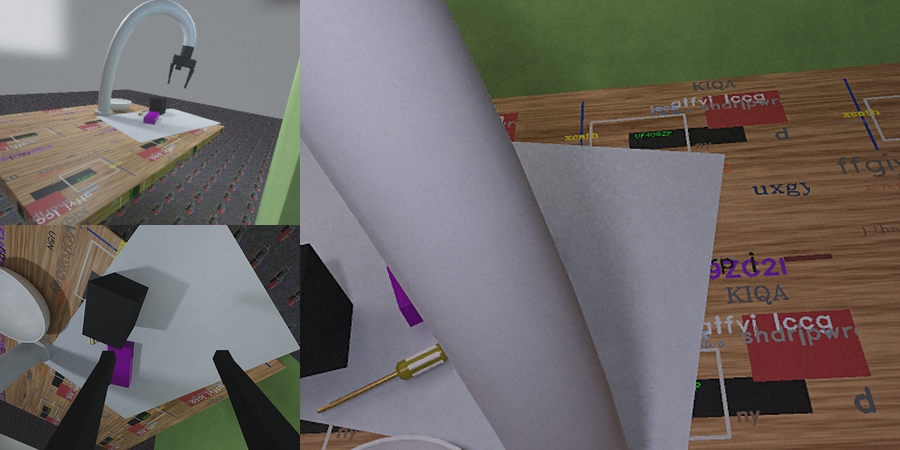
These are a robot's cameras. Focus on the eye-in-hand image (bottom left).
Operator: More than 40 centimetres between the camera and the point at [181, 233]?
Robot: no
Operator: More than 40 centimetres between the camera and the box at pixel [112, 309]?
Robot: no
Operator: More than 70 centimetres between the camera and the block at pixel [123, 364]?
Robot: no
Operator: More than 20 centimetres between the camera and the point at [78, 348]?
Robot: yes
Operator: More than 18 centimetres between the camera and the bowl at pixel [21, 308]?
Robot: yes
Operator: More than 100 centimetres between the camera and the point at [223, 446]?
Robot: no
